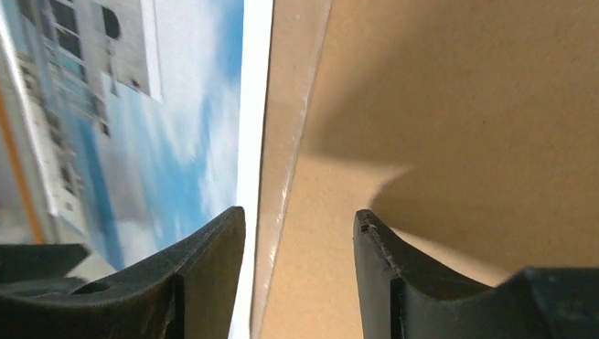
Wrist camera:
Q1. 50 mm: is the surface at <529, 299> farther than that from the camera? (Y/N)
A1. N

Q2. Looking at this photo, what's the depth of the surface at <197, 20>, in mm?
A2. approximately 173 mm

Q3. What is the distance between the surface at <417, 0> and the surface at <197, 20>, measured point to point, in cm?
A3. approximately 10.1 cm

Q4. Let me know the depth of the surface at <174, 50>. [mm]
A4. approximately 192 mm

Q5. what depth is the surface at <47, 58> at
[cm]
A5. approximately 30.2 cm

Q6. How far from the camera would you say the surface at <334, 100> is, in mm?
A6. approximately 143 mm

